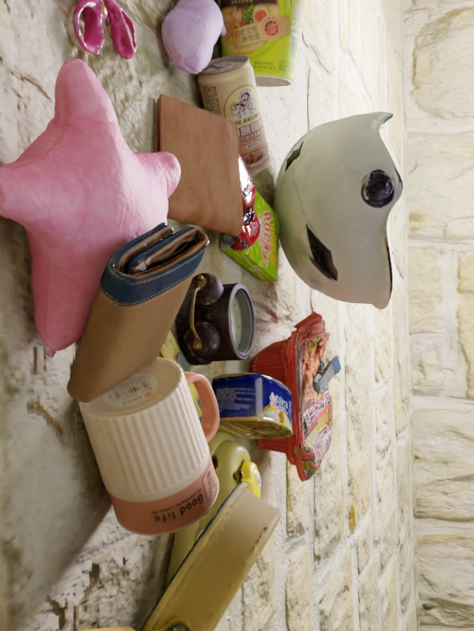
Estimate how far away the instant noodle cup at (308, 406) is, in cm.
100.6
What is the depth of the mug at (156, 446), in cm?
60.5
